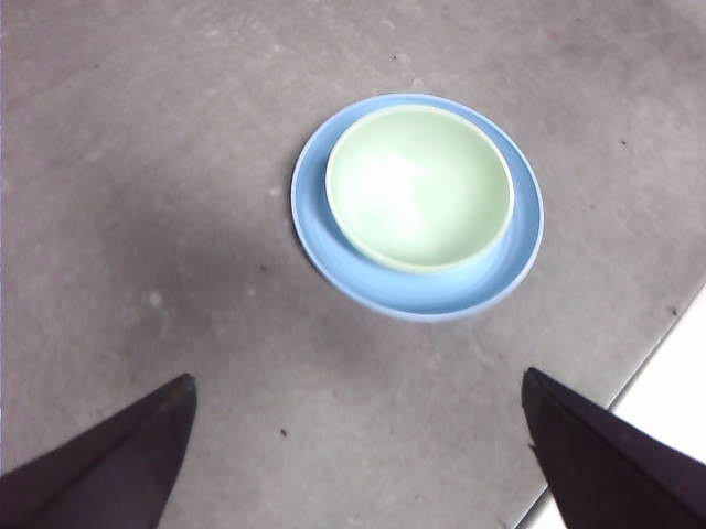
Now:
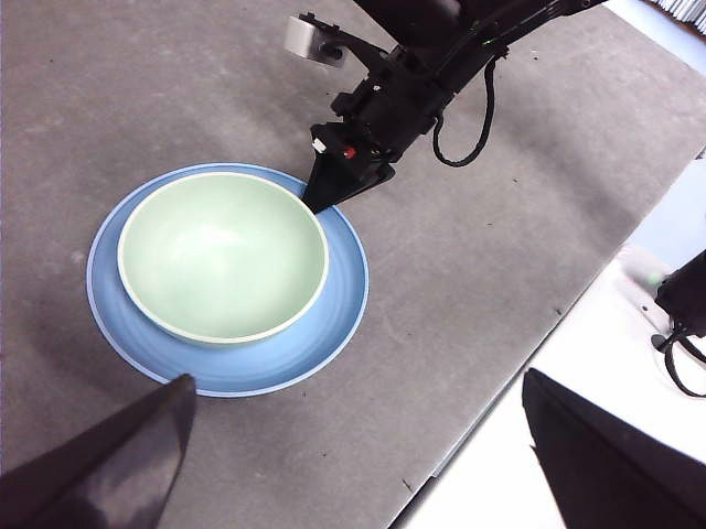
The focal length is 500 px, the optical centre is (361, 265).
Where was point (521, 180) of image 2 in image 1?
[630, 142]
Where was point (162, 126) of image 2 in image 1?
[220, 133]
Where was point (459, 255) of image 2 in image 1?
[555, 252]
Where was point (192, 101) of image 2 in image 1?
[248, 97]
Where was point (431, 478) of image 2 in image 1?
[529, 516]
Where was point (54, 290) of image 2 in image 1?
[141, 340]
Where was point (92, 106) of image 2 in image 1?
[147, 120]
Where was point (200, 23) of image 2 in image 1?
out of view
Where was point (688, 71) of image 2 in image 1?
out of view
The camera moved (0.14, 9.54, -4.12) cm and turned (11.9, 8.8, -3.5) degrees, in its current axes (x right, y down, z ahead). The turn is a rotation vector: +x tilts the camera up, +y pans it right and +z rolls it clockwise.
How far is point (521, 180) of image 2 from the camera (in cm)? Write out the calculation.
In image 1: (630, 142)
Lens distortion: small
Without the rotation = (630, 142) rotated by (-11.9, -8.8, 3.5) degrees = (536, 266)
Disparity in y = 266 − 180 = 86 px
Pixels from centre = 266 − 265 = 1 px
Depth = (focal length × move down − pixels from centre × move ahead) / disparity = (500 × 9.54 − 1 × (-4.12)) / 86 = (4770 − (-4.12)) / 86 = 4774.12 / 86 = 55.5 cm
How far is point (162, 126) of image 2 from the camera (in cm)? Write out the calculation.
In image 1: (220, 133)
Lens distortion: small
Without the rotation = (220, 133) rotated by (-11.9, -8.8, 3.5) degrees = (145, 225)
Disparity in y = 225 − 126 = 99 px
Pixels from centre = 225 − 265 = -40 px
Depth = (focal length × move down − pixels from centre × move ahead) / disparity = (500 × 9.54 − (-40) × (-4.12)) / 99 = (4770 − 164.8) / 99 = 4605.2 / 99 = 46.5 cm
